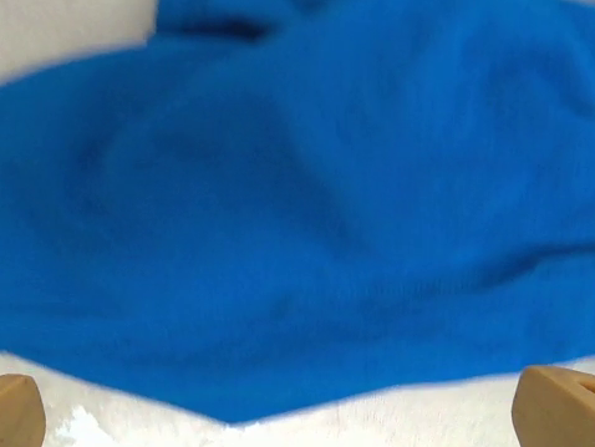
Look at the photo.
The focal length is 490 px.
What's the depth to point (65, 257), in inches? Approximately 6.1 inches.
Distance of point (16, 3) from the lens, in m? Maybe 0.170 meters.
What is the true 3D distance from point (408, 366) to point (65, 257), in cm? Best guess: 13.5 centimeters.
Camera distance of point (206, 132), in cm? I'd estimate 16.4 centimeters.
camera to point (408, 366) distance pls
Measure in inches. About 7.7 inches from the camera.
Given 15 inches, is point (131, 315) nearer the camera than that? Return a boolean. True
